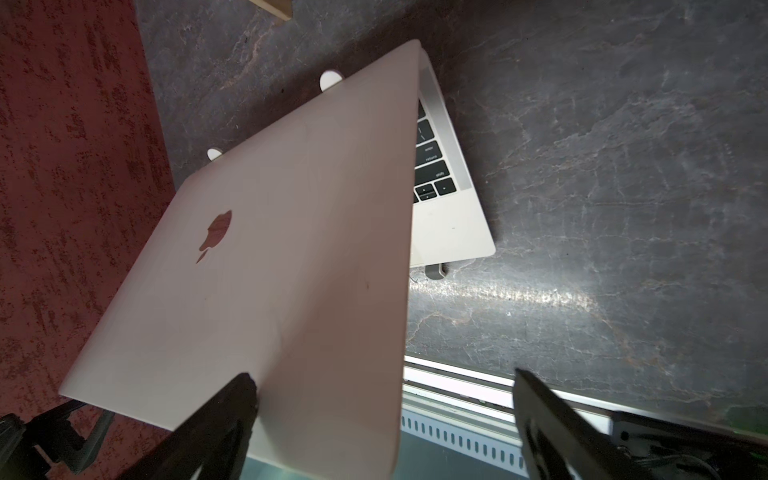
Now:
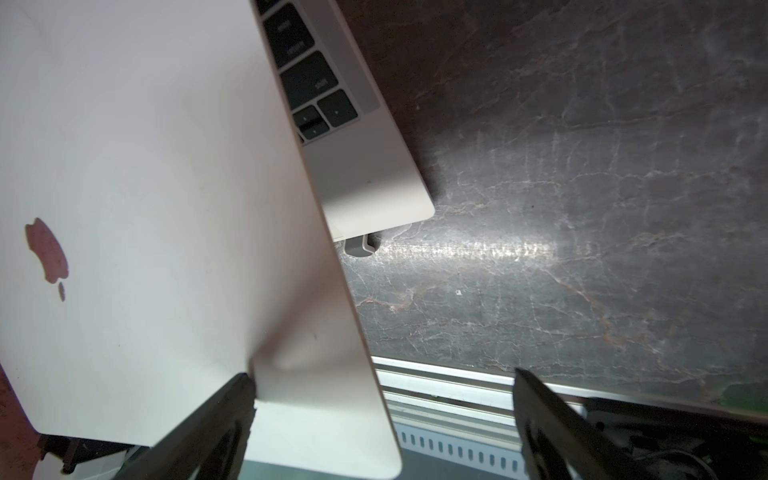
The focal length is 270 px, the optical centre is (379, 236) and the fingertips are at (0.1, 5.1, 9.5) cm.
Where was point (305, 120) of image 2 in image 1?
[423, 190]
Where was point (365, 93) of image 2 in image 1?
[463, 179]
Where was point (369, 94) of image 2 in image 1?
[465, 180]
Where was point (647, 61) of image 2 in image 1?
[644, 168]
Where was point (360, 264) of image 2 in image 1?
[432, 285]
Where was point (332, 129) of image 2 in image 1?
[438, 196]
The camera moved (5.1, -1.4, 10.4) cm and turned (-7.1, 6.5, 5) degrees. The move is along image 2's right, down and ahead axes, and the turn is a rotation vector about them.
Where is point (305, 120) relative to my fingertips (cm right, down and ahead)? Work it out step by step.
In image 1: (423, 190)
Lens distortion: small
Corrected for the turn = (423, 190) rotated by (7.1, -6.5, -5) degrees = (387, 153)
Shift in x = 387 - 305 = 82 px
Pixels from centre = 387 - 379 = 8 px
Depth = (focal length * move right - pixels from centre * move ahead) / shift = (270 * 5.1 - 8 * 10.4) / 82 = (1377 - 83.2) / 82 = 1293.8 / 82 = 15.8 cm
Right of the camera ~ -4.4 cm
Down from the camera ~ -6.4 cm
From the fingertips = (right, down, depth) - fingertips = (-4.4, -6.4, 15.8) - (0.1, 5.1, 9.5) = (-4.5, -11.5, 6.3) cm
Between the fingers? no
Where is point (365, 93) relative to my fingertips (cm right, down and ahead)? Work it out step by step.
In image 1: (463, 179)
Lens distortion: small
Corrected for the turn = (463, 179) rotated by (7.1, -6.5, -5) degrees = (426, 139)
Shift in x = 426 - 365 = 61 px
Pixels from centre = 426 - 379 = 47 px
Depth = (focal length * move right - pixels from centre * move ahead) / shift = (270 * 5.1 - 47 * 10.4) / 61 = (1377 - 488.8) / 61 = 888.2 / 61 = 14.6 cm
Right of the camera ~ -0.7 cm
Down from the camera ~ -7.2 cm
From the fingertips = (right, down, depth) - fingertips = (-0.7, -7.2, 14.6) - (0.1, 5.1, 9.5) = (-0.8, -12.3, 5.1) cm
Between the fingers? no
